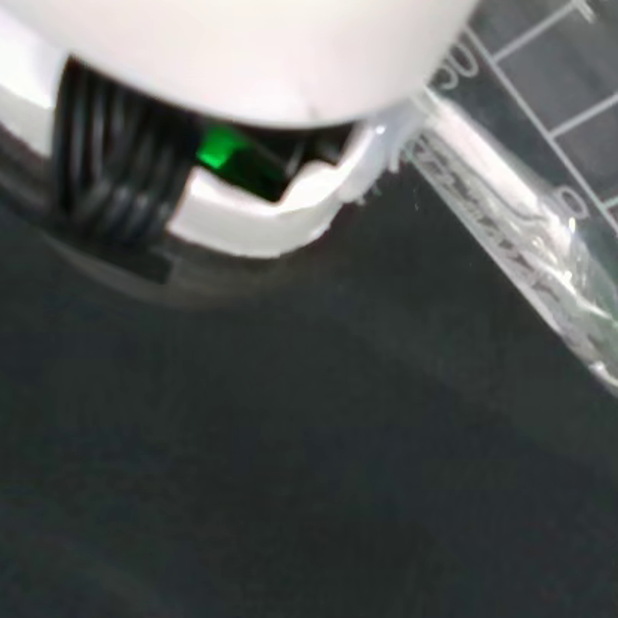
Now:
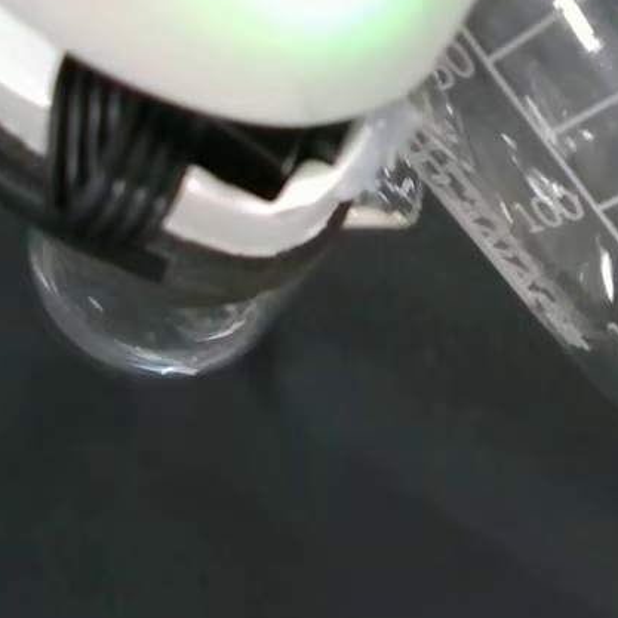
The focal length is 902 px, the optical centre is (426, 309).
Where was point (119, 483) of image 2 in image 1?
[53, 347]
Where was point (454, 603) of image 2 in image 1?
[439, 470]
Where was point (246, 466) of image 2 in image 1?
[200, 326]
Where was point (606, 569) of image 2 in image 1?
[607, 431]
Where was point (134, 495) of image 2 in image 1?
[71, 360]
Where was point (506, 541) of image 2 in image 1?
[496, 403]
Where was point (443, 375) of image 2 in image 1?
[425, 223]
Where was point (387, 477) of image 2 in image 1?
[362, 337]
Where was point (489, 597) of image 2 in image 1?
[478, 463]
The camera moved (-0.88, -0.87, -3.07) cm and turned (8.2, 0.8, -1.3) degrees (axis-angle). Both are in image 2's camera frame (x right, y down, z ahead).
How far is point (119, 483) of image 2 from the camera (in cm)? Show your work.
In image 1: (53, 347)
Lens distortion: small
With the camera's turn undone = (53, 347) rotated by (-8.2, -0.8, 1.3) degrees = (30, 470)
Parallax in x = 30 - 119 = -89 px
Pixels from centre = 30 - 426 = -396 px
Depth = (focal length × move right - pixels from centre × move ahead) / parallax = (902 × (-0.88) - (-396) × (-3.07)) / (-89) = (-793.76 - 1215.72) / (-89) = -2009.48 / (-89) = 22.6 cm
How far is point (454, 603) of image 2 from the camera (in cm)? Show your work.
In image 1: (439, 470)
Lens distortion: small
With the camera's turn undone = (439, 470) rotated by (-8.2, -0.8, 1.3) degrees = (421, 608)
Parallax in x = 421 - 454 = -33 px
Pixels from centre = 421 - 426 = -5 px
Depth = (focal length × move right - pixels from centre × move ahead) / parallax = (902 × (-0.88) - (-5) × (-3.07)) / (-33) = (-793.76 - 15.35) / (-33) = -809.11 / (-33) = 24.5 cm
